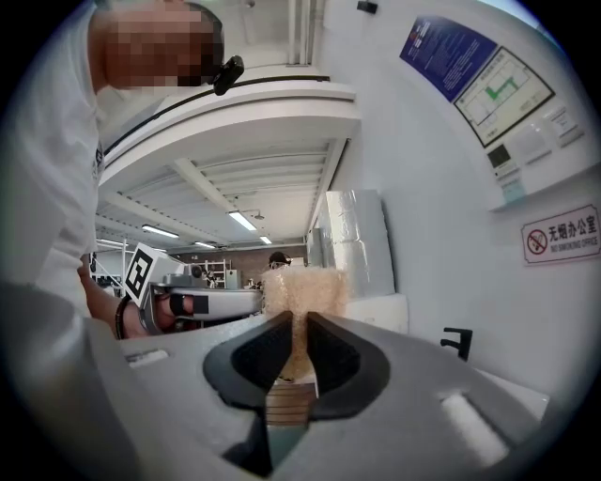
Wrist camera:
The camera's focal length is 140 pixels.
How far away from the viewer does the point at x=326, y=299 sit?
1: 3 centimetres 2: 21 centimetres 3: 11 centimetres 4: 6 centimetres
3
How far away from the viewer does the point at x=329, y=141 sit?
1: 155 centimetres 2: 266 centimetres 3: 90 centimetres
1
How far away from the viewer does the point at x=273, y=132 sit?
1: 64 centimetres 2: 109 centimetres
2
